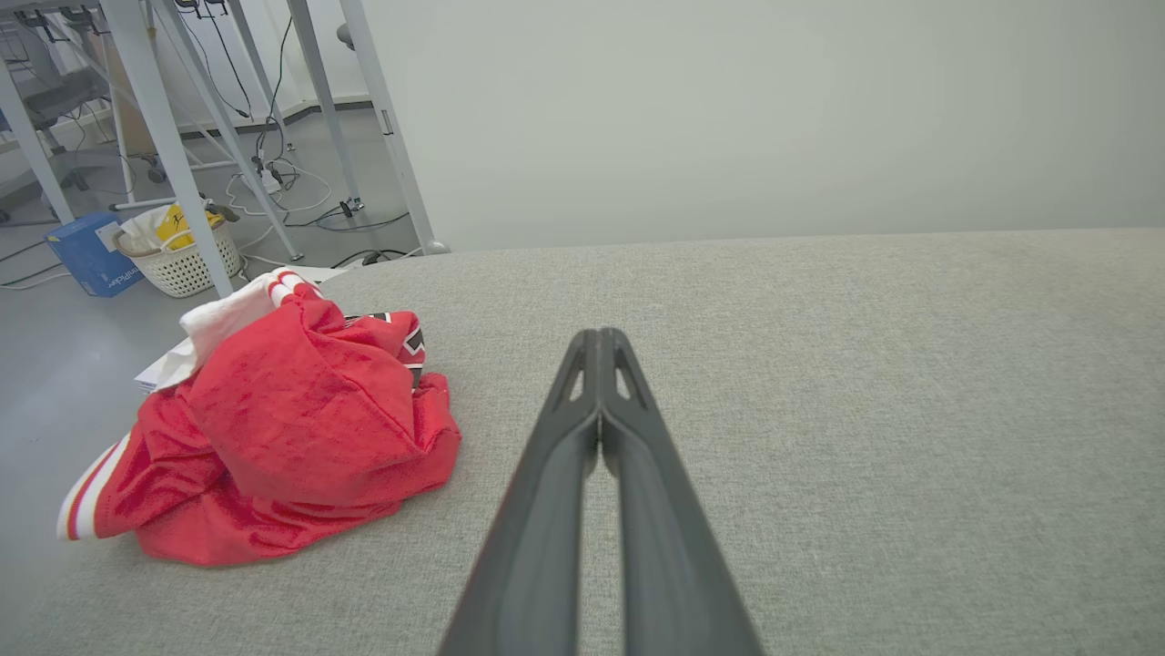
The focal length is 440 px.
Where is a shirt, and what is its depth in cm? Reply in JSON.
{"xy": [273, 429], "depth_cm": 18.6}
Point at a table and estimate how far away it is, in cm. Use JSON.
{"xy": [819, 409], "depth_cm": 26.2}
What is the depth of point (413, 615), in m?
0.20
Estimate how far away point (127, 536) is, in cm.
24.7
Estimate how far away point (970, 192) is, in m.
0.60
